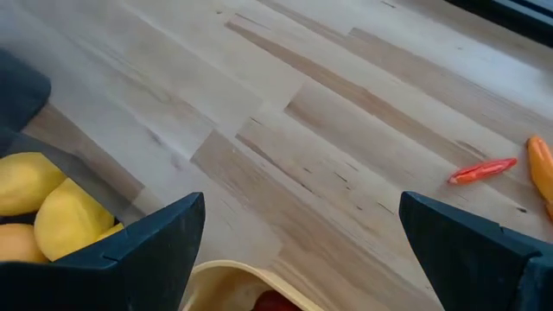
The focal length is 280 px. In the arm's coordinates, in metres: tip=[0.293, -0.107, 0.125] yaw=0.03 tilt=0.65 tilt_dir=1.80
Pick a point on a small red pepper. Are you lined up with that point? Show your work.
Small red pepper: pixel (475, 173)
Going straight down, the gripper lands at: (318, 221)
Offset right in the picture ≈ 0.127 m
Offset up in the picture ≈ 0.036 m
Picture right, in the arm's axes = (cos(yaw), sin(yaw)) = (cos(0.03), sin(0.03)) = (1.000, 0.030)
Picture up, in the arm's axes = (-sin(yaw), cos(yaw)) = (-0.030, 1.000)
Move = offset right · picture right + offset up · picture up = 0.127 · (1.000, 0.030) + 0.036 · (-0.030, 1.000) = (0.126, 0.040) m
New position = tip + move = (0.293, -0.107) + (0.126, 0.040) = (0.419, -0.067) m
Length of the move = √(0.126² + 0.040²) = 0.132 m
Lined up (within 0.02 m)? 0.132 ≥ 0.02, so no
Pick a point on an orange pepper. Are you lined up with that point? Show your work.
Orange pepper: pixel (540, 159)
Going straight down, the gripper lands at: (318, 221)
Offset right in the picture ≈ 0.176 m
Offset up in the picture ≈ 0.046 m
Picture right, in the arm's axes = (cos(yaw), sin(yaw)) = (cos(0.03), sin(0.03)) = (1.000, 0.030)
Picture up, in the arm's axes = (-sin(yaw), cos(yaw)) = (-0.030, 1.000)
Move = offset right · picture right + offset up · picture up = 0.176 · (1.000, 0.030) + 0.046 · (-0.030, 1.000) = (0.175, 0.051) m
New position = tip + move = (0.293, -0.107) + (0.175, 0.051) = (0.468, -0.056) m
Length of the move = √(0.175² + 0.051²) = 0.182 m
Lined up (within 0.02 m)? 0.182 ≥ 0.02, so no
